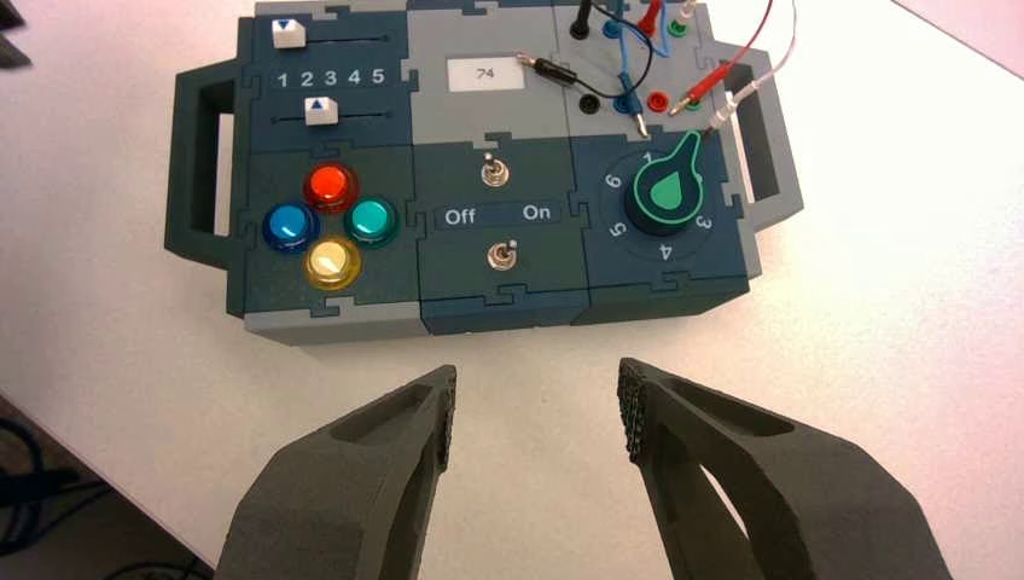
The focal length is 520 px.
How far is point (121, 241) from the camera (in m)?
0.380
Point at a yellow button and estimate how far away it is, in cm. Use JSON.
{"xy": [332, 259], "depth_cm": 28.9}
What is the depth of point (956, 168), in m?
0.428
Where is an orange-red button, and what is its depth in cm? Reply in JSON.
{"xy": [332, 184], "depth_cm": 29.8}
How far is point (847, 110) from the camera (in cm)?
43.5
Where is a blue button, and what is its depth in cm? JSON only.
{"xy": [289, 222], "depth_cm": 29.1}
